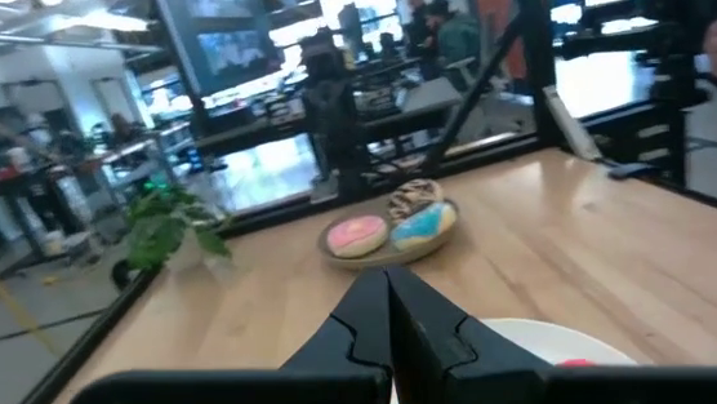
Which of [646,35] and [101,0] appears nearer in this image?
[646,35]

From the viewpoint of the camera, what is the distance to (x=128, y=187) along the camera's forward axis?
3.753 m

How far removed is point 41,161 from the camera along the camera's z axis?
3.445 metres

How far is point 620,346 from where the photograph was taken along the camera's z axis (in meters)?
0.303

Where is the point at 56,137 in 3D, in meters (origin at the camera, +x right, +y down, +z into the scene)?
(-2.695, -0.574, 3.575)

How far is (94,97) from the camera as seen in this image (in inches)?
148.77

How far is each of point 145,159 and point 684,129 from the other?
4.073 m

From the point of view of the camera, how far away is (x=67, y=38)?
363.2 centimetres

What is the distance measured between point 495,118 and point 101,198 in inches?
149.84

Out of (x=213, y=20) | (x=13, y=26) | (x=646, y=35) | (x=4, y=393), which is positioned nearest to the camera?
(x=646, y=35)

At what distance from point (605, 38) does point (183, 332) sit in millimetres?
844

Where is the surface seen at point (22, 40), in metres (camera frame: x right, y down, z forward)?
(-2.894, -1.388, 3.441)

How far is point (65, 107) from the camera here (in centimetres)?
362.7

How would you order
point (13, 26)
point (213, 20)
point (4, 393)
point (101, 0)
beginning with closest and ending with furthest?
point (213, 20) < point (4, 393) < point (13, 26) < point (101, 0)

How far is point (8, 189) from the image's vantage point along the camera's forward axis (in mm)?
3329

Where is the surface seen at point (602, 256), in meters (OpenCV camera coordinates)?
(0.233, 0.052, 0.406)

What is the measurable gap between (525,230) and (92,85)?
4.373m

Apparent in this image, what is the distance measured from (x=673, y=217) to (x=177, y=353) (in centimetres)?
54.5

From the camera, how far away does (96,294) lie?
2650mm

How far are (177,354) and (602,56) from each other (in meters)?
0.852

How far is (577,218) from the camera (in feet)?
1.587

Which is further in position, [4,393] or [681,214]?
[4,393]

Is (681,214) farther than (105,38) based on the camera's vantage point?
No
